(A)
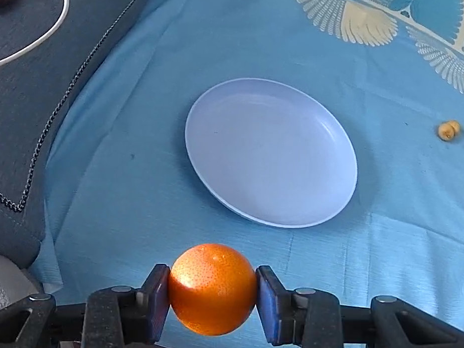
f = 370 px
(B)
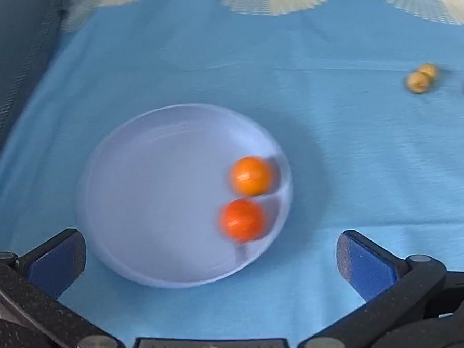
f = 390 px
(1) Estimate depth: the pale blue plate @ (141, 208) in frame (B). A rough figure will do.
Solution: about 0.36 m
